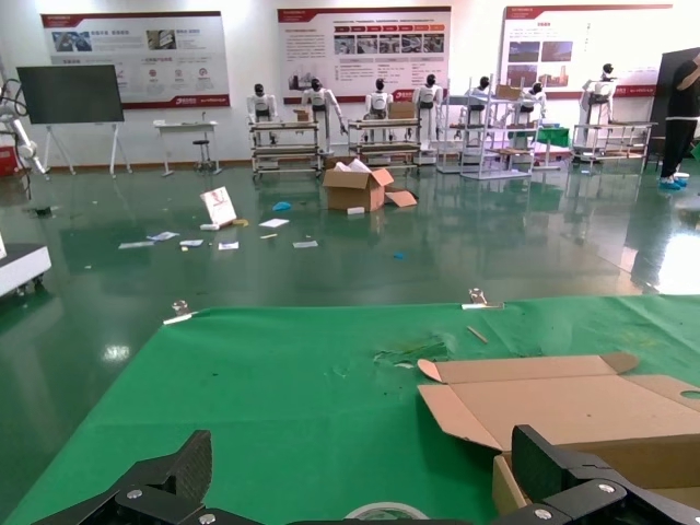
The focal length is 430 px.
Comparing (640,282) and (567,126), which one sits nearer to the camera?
(640,282)

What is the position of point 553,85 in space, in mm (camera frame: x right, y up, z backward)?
(2834, 2391, -5826)

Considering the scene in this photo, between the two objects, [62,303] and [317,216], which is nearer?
[62,303]

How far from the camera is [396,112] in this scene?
18.324ft

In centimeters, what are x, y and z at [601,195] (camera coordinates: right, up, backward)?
(274.5, 70.4, -460.0)

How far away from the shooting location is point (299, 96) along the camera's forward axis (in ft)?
18.774

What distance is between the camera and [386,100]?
5.507 m

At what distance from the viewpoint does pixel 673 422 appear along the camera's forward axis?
1.429 ft

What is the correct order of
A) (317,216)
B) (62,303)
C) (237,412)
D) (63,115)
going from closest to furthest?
(237,412) < (62,303) < (317,216) < (63,115)

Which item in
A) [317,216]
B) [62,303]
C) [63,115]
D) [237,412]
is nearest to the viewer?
[237,412]

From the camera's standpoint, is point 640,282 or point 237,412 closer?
point 237,412

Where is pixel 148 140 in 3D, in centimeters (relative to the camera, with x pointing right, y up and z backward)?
(-276.3, 166.6, -592.7)

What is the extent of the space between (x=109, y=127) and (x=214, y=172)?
1.514 metres

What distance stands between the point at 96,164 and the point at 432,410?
6.827 metres

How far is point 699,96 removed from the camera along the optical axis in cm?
488.1

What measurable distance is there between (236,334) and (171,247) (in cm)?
293.6

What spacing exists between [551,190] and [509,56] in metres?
2.241

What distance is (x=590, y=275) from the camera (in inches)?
109.91

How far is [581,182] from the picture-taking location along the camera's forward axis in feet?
16.883

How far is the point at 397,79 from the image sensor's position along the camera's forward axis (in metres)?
5.860

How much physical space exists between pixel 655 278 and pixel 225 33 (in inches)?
213.89

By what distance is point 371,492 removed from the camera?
42.2 cm

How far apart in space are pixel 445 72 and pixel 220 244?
410.3 cm
